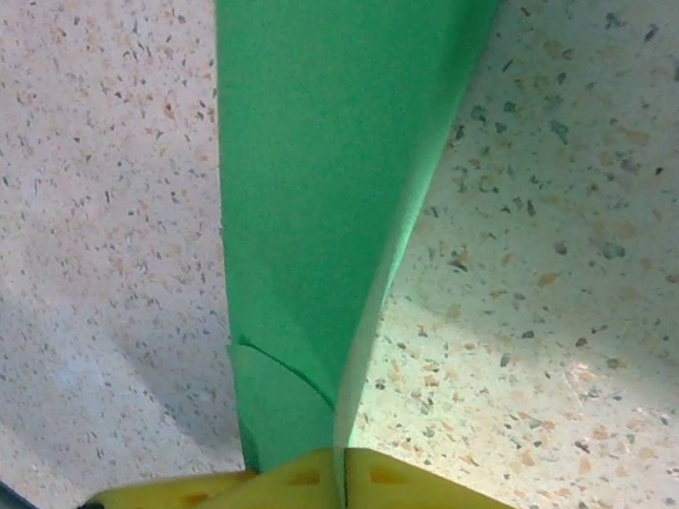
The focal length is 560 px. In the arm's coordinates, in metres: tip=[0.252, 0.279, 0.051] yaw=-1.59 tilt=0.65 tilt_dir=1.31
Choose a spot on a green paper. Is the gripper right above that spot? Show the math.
Green paper: at (354, 23)
Spot straight below the gripper: (455, 379)
Offset right in the image: about -0.023 m
Offset up in the image: about 0.075 m
Image right, in the arm's axes = (cos(yaw), sin(yaw)) = (cos(-1.59), sin(-1.59)) = (-0.019, -1.000)
Image up, in the arm's axes = (-sin(yaw), cos(yaw)) = (1.000, -0.019)
Move = offset right * image right + offset up * image up = -0.023 * (-0.019, -1.000) + 0.075 * (1.000, -0.019) = (0.075, 0.022) m
New position = tip + move = (0.252, 0.279) + (0.075, 0.022) = (0.327, 0.301) m
Distance to move = sqrt(0.075^2 + 0.022^2) = 0.078 m
Lined up (within 0.02 m)? 0.078 >= 0.02, so no
